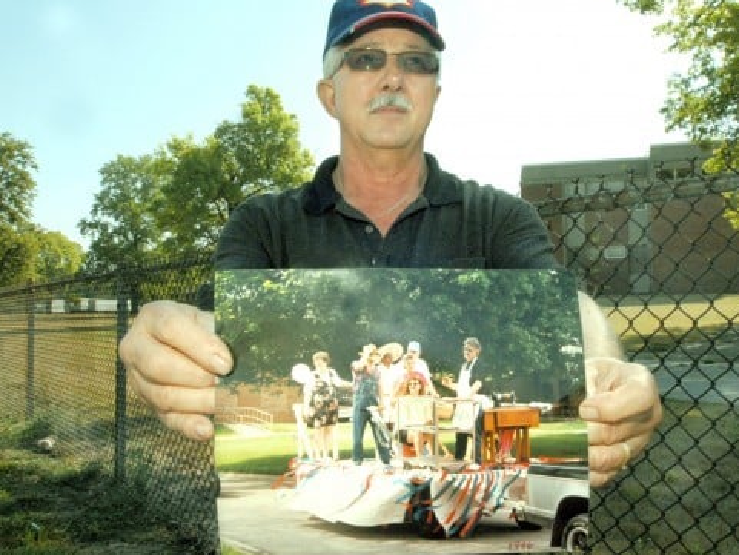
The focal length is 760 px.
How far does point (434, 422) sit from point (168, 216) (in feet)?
115

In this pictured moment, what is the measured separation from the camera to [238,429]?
4.22 feet

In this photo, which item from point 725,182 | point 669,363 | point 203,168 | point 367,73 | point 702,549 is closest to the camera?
point 367,73

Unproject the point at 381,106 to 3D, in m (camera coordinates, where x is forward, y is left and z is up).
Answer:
(1.79, -0.03, 0.40)

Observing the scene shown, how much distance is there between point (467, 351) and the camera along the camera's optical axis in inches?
51.4

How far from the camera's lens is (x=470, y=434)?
4.27 ft

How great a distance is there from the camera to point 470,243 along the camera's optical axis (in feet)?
5.61

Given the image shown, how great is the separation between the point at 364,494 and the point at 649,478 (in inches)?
175

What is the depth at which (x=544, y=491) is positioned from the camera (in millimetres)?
1290

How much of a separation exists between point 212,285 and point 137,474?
4.26 metres

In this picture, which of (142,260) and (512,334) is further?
(142,260)

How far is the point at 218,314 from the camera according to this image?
1310 mm

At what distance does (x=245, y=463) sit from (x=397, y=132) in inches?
33.9

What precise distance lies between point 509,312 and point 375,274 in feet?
0.81

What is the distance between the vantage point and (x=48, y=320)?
27.5 feet

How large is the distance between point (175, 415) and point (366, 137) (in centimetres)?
79

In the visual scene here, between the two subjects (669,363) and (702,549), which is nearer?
(702,549)

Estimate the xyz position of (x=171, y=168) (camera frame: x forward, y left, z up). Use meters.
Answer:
(36.09, 9.32, 5.14)

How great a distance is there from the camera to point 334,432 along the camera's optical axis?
51.4 inches

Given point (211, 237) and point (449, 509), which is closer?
point (449, 509)

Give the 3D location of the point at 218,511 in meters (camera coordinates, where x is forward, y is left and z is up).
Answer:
(1.32, 0.26, -0.40)

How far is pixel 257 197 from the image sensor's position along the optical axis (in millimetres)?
1769

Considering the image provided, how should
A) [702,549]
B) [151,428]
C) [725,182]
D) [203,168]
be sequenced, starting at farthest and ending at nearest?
1. [203,168]
2. [151,428]
3. [702,549]
4. [725,182]
